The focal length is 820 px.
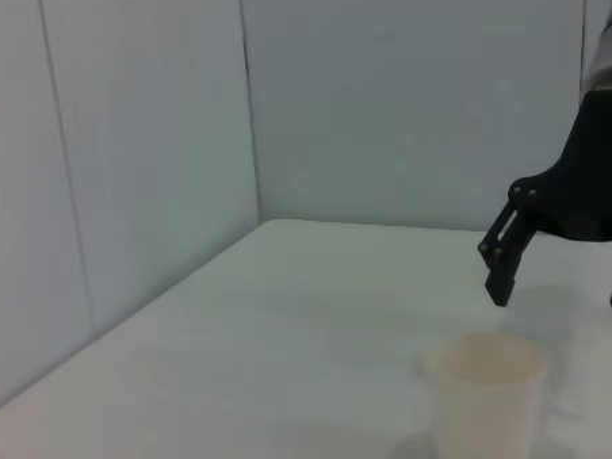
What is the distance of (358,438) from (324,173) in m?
0.507

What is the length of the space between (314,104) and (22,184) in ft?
1.451

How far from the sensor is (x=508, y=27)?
0.889 meters

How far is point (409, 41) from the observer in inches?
36.53

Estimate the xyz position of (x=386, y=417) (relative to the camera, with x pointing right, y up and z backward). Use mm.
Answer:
(57, -133, -580)

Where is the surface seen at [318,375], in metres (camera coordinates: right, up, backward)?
(0.010, -0.115, -0.644)

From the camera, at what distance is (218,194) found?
0.947m

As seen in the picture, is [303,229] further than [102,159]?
Yes

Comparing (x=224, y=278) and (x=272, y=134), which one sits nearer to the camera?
(x=224, y=278)

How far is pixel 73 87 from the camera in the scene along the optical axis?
0.680 meters

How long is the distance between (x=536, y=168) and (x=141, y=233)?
44.3cm

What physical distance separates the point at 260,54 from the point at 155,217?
0.280m

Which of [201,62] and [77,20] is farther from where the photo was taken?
[201,62]

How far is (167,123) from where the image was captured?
0.826 metres

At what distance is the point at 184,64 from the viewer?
852 mm

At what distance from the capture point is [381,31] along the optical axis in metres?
0.935

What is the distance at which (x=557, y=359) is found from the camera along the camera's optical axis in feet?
2.163

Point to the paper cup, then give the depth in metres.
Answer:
(485, 423), 0.465 metres
